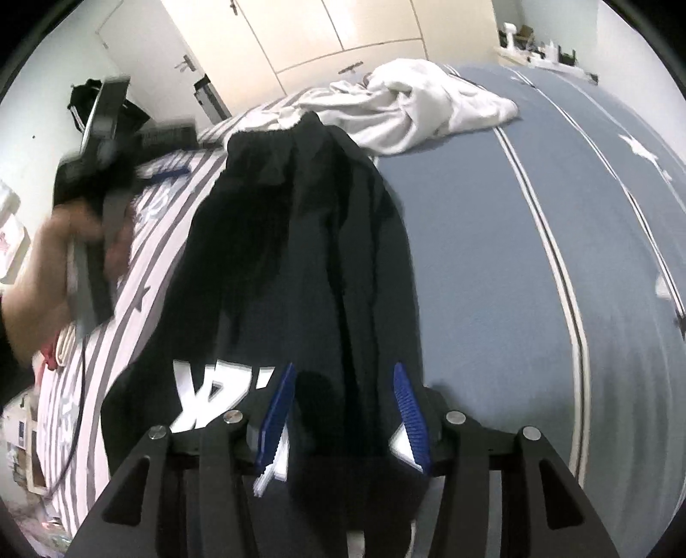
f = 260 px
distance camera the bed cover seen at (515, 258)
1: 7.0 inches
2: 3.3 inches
1: 7.0 inches
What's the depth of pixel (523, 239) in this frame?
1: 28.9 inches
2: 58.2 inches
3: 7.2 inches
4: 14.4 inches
3: 7.2 inches
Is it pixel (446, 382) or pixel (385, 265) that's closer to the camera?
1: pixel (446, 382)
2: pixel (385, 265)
1: pixel (446, 382)
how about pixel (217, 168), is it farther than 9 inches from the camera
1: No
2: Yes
2: Yes
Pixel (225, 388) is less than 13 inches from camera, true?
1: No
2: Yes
2: Yes
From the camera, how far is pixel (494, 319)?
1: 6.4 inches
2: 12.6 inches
1: 6.4 inches
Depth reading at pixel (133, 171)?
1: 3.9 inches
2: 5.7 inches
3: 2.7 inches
2: 5.7 inches
